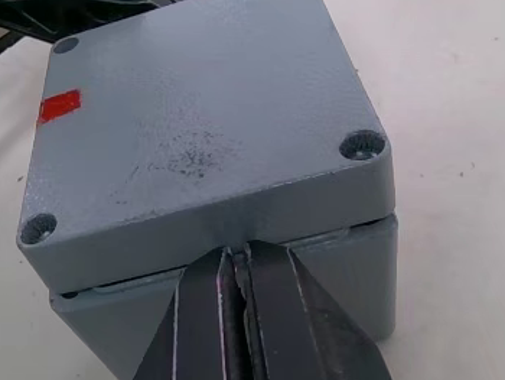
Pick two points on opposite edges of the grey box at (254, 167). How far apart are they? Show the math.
Real size ≈ 6.6 cm
Endpoints: (23, 208), (386, 144)
Size in the image = √((386 - 23)² + (208 - 144)²) = 369 px
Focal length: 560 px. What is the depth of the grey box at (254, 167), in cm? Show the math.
Distance = focal length × real size / size in the image = 560 × 6.6 / 369 = 10.0 cm
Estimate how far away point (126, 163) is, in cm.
10.6
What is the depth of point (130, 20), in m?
0.14
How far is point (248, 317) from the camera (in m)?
0.08
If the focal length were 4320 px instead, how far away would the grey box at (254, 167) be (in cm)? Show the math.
Distance = focal length × real size / size in the image = 4320 × 6.6 / 369 = 77.3 cm
